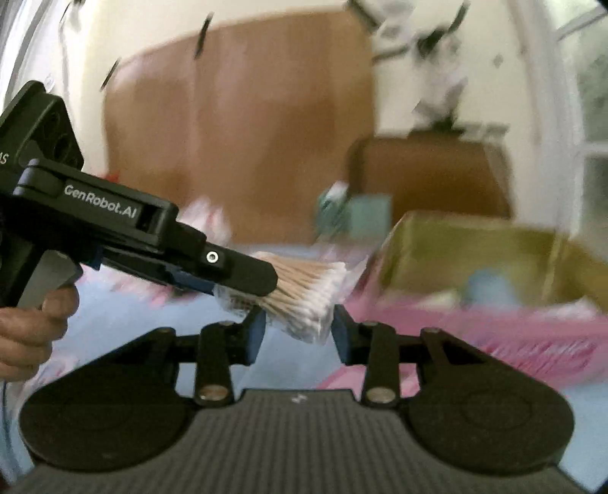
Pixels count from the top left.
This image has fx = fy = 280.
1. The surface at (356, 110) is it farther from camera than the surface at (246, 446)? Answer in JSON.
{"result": true}
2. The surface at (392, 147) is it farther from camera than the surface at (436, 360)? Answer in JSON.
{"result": true}
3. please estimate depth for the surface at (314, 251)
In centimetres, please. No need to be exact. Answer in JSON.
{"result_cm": 55}
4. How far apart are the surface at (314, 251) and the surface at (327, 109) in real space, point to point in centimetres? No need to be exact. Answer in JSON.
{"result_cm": 29}
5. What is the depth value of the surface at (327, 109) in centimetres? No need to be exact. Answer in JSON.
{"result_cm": 52}
